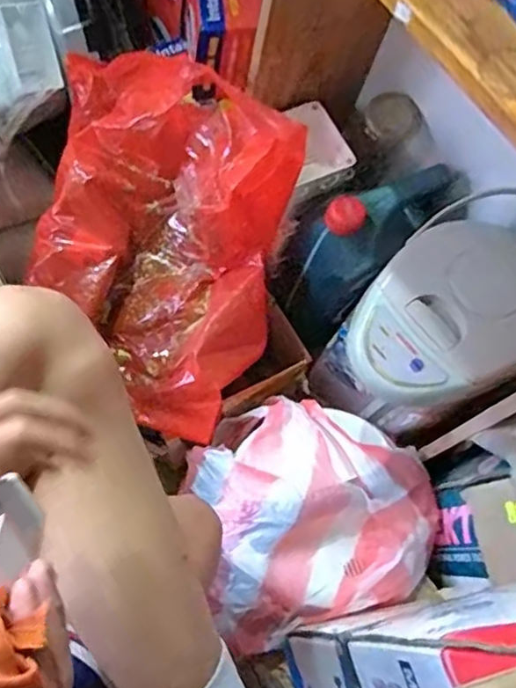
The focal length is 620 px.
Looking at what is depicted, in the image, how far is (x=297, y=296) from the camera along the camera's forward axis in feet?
3.058

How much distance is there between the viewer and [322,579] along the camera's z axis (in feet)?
2.532

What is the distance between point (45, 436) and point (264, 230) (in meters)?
0.626

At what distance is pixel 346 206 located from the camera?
0.813 m

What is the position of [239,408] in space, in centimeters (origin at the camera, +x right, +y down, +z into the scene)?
(-3.5, 10.2, 94.7)

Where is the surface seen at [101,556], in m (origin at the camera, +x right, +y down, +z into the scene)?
(-0.109, 0.147, 0.405)

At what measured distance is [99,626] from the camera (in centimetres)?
40.2

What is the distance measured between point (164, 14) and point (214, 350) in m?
0.510

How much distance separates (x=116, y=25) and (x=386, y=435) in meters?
0.719

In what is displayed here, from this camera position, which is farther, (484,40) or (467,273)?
(467,273)

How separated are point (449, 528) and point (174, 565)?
44.9cm

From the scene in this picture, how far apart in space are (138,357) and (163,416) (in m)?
0.097

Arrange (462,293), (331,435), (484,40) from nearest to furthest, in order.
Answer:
1. (484,40)
2. (462,293)
3. (331,435)

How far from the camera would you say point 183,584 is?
45.0cm

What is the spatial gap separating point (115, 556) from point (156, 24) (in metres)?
0.827

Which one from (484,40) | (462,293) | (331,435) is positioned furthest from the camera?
(331,435)

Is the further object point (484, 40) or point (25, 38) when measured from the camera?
point (25, 38)

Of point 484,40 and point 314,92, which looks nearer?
point 484,40

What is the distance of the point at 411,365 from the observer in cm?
71.5

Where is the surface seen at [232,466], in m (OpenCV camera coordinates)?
(-0.038, 0.163, 0.808)

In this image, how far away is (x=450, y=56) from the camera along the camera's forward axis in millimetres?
538

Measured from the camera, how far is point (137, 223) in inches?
35.36

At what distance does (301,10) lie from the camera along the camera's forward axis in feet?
2.399
